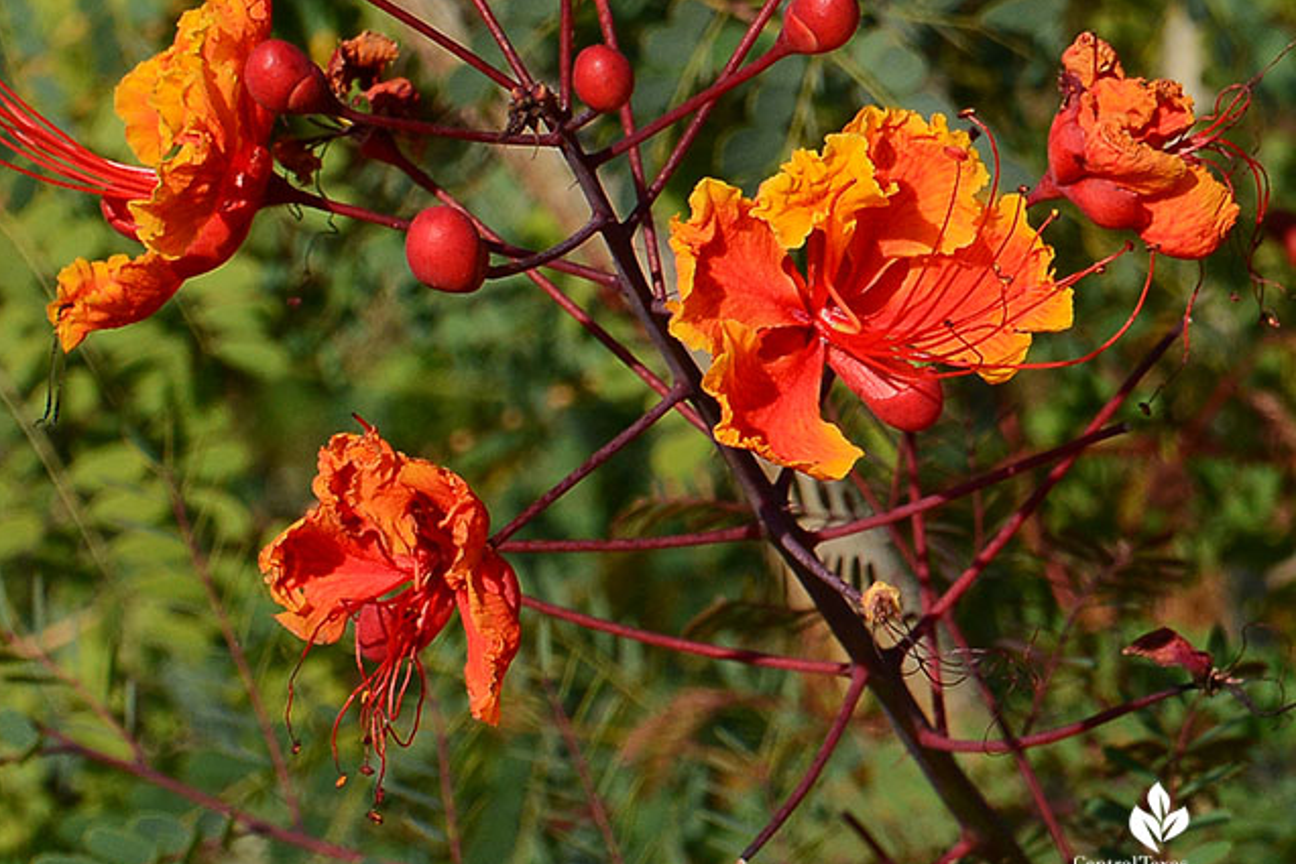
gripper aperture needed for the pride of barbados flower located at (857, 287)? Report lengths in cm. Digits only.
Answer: 4.2
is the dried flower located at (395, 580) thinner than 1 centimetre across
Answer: no
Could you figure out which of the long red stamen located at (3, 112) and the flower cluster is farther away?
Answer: long red stamen
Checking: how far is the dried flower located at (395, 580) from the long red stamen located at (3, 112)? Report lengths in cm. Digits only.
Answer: 9.1
